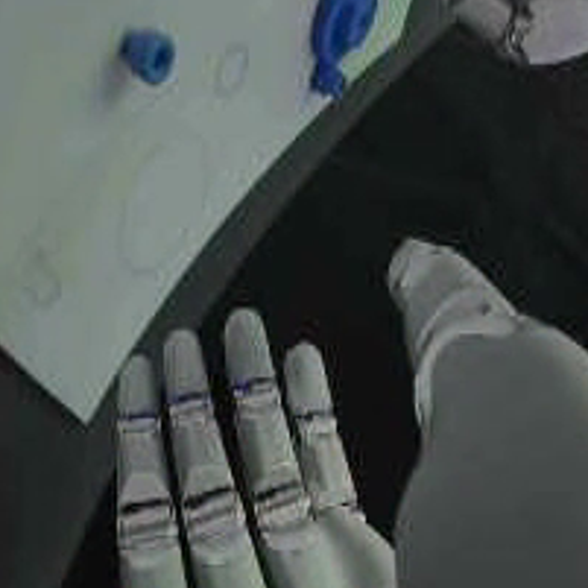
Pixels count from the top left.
- What's the camera's distance to the surface at 206,19 (mm)? Answer in JSON.
- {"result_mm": 160}
- Relative to the camera, is the surface at 217,95 farther off than the surface at 74,305? Answer in JSON.
- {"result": true}
- I'd like to know which is nearer the camera: the surface at 197,223 or the surface at 98,253. Answer in JSON.
- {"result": "surface at 98,253"}
- how far the surface at 74,305 from the surface at 197,223
In mm, please. Answer in JSON.
- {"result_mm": 90}
- What's the distance to the surface at 86,308 from the camera position (mm)? Answer in JSON.
- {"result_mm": 177}
- How far is it from the surface at 217,95 over to the surface at 206,19 (mm)? Answer in JSON.
- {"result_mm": 39}
- what depth is the surface at 103,215 at
In mm, please. Answer in JSON.
- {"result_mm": 164}
